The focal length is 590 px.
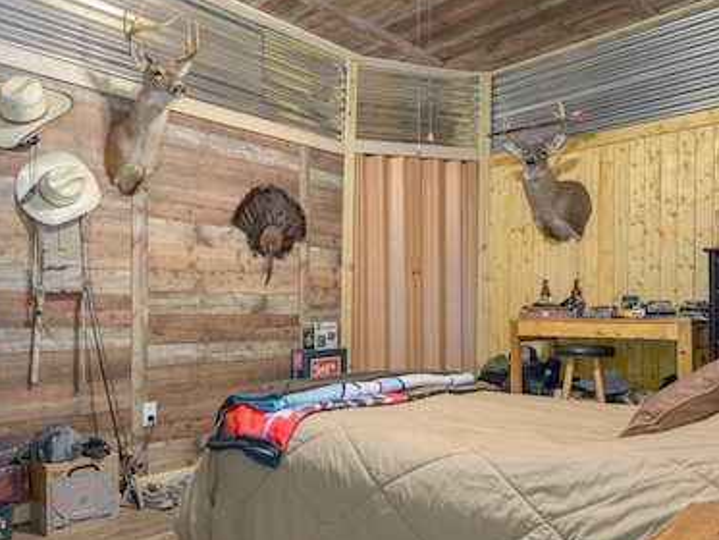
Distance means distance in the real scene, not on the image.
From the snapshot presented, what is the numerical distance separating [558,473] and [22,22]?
3.31 m

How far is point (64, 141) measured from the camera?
3.15 meters

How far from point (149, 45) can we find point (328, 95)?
1.69m

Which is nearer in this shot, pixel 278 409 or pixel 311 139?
pixel 278 409

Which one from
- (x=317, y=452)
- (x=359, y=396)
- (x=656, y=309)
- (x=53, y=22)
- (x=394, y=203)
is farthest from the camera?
(x=394, y=203)

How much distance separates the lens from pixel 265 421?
7.25 feet

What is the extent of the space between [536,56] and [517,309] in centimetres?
219

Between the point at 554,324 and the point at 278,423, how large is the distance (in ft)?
9.35

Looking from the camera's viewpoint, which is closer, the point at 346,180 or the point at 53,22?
the point at 53,22

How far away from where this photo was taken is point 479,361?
5.54m

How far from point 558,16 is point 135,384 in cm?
406

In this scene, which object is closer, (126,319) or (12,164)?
(12,164)

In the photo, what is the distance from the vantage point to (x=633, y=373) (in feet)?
16.0

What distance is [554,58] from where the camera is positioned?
5.31m

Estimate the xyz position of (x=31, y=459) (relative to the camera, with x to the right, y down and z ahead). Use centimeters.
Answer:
(-169, 99, 280)

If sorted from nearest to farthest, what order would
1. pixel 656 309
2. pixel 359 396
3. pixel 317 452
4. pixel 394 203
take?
pixel 317 452
pixel 359 396
pixel 656 309
pixel 394 203

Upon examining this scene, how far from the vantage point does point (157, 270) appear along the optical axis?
11.9 feet

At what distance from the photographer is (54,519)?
269 cm

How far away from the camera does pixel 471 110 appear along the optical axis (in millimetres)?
5606

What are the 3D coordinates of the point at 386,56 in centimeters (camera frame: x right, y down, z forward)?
(20, -186, 522)

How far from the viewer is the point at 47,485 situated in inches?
105

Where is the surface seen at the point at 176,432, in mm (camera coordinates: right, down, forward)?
(-1209, 1072, 3714)

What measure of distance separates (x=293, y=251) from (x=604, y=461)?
127 inches
